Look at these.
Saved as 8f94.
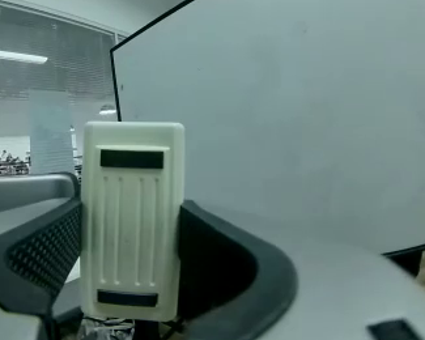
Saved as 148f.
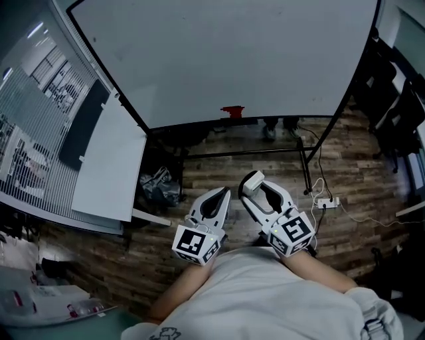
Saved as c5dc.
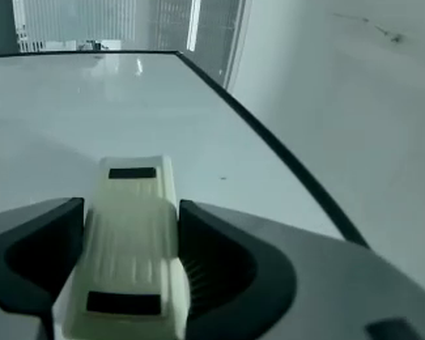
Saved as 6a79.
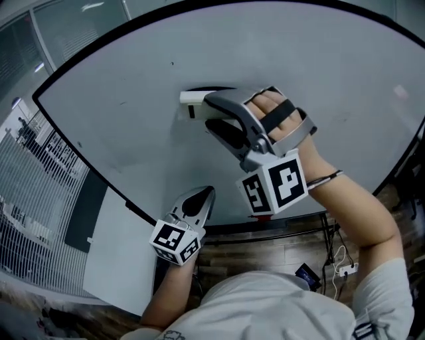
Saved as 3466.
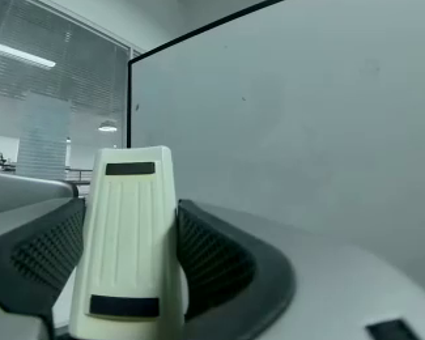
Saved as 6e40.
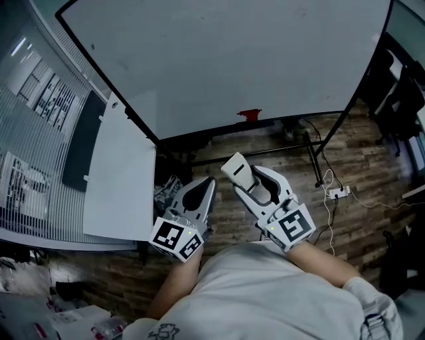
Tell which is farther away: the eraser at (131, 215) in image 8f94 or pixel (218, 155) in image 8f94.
Pixel (218, 155) in image 8f94
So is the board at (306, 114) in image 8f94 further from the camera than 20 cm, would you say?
Yes
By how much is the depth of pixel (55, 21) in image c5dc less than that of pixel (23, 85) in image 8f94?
18.8 cm
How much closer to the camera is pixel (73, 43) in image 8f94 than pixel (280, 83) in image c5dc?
54.7 cm
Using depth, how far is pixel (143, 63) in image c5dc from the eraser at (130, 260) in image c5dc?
38.4 cm
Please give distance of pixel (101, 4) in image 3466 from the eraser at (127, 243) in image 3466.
194.2 cm
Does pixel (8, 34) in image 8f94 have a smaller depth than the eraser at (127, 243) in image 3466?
No
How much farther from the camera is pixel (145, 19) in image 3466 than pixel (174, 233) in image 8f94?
151.8 cm
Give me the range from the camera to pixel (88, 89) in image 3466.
112.6 cm
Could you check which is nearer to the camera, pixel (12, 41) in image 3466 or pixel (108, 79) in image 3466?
Pixel (12, 41) in image 3466
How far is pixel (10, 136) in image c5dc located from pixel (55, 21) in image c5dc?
104.2 cm
